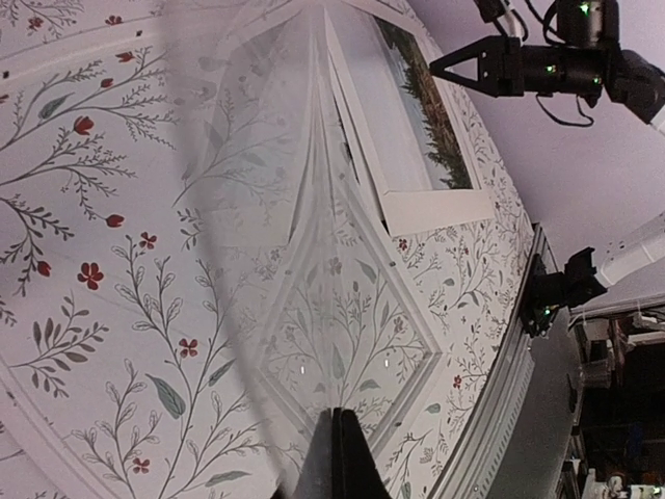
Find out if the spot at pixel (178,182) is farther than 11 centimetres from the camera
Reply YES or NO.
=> YES.
